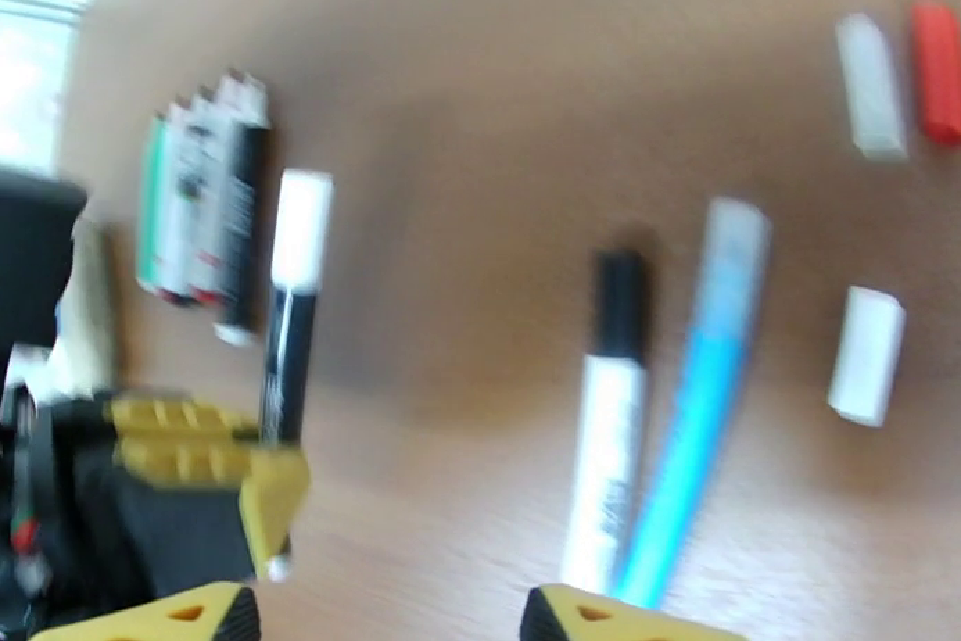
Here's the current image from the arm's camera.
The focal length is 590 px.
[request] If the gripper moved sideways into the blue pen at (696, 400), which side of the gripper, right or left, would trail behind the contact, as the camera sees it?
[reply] Left
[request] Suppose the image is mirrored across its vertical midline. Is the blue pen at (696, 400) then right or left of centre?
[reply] Left
